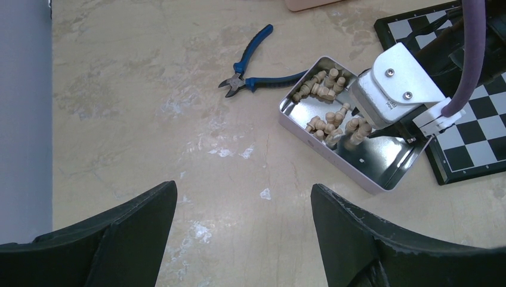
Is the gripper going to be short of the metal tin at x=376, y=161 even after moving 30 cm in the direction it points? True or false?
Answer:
False
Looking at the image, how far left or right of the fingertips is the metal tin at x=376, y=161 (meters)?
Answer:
Right 0.188 m
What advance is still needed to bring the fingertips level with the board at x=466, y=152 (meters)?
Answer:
Roughly 0.154 m
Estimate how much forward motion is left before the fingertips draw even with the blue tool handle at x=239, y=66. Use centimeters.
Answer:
Roughly 29.9 cm
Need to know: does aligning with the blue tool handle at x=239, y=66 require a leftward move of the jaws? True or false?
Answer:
True
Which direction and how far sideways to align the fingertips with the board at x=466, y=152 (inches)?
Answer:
Right 12.1 in
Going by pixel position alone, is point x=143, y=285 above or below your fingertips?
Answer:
Below
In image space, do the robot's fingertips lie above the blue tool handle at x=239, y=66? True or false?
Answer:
False
